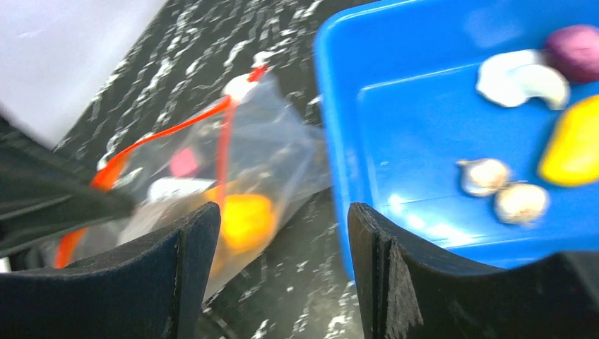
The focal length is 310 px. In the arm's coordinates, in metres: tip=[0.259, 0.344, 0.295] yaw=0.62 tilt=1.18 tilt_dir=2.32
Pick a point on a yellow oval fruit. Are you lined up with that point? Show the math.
Yellow oval fruit: pixel (568, 166)
Where the gripper would land if lowered vertically: (349, 240)
Error right in the picture: about 0.241 m
Error up in the picture: about 0.067 m
Picture right, in the arm's axes = (cos(yaw), sin(yaw)) = (cos(0.62), sin(0.62)) = (0.814, 0.581)
Picture up, in the arm's axes = (-sin(yaw), cos(yaw)) = (-0.581, 0.814)
Move = error right * picture right + error up * picture up = 0.241 * (0.814, 0.581) + 0.067 * (-0.581, 0.814) = (0.157, 0.195) m
Target = tip + move = (0.259, 0.344) + (0.157, 0.195) = (0.416, 0.539) m
Distance to move = sqrt(0.157^2 + 0.195^2) = 0.250 m
Lined up (within 0.02 m)? 0.250 >= 0.02, so no
